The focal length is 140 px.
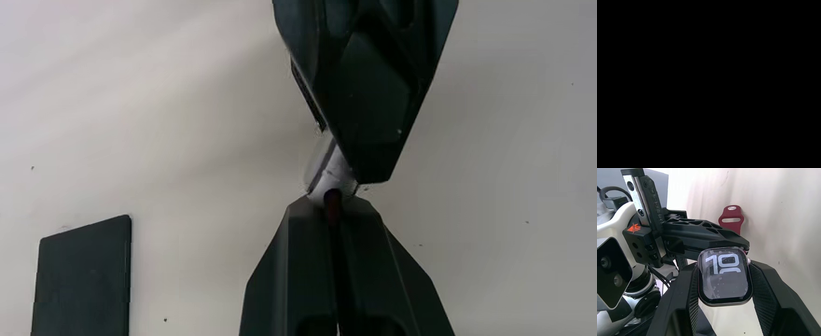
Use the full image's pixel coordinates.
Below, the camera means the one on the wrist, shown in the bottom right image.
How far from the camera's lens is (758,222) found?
149 millimetres

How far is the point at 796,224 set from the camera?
113mm

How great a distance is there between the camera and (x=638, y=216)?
123 millimetres

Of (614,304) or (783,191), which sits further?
(783,191)

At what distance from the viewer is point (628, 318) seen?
0.263 m

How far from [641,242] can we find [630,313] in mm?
222

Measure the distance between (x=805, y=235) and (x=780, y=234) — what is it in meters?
0.022

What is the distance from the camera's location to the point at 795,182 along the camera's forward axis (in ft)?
0.376

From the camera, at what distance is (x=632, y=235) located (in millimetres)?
110

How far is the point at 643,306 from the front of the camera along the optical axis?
271 mm

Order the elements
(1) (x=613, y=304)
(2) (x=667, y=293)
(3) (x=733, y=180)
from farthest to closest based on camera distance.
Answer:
(3) (x=733, y=180) > (1) (x=613, y=304) > (2) (x=667, y=293)

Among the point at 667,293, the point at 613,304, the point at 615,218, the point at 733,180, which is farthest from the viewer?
the point at 733,180

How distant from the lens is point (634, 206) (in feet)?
0.419

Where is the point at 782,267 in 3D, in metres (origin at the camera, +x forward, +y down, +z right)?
(0.124, 0.014, 0.067)

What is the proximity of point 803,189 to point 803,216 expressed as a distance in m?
0.022

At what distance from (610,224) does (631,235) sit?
1.9 cm

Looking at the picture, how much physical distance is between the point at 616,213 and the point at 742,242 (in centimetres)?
11.0

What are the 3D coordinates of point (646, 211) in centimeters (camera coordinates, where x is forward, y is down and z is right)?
(10.6, -3.1, -4.8)

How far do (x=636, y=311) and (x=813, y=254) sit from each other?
29.7 centimetres

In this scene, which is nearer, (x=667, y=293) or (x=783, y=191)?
(x=667, y=293)

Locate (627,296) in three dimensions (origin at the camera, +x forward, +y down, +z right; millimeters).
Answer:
(262, 85, -156)

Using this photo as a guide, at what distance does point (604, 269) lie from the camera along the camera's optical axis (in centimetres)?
9.4

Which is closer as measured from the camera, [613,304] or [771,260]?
[613,304]
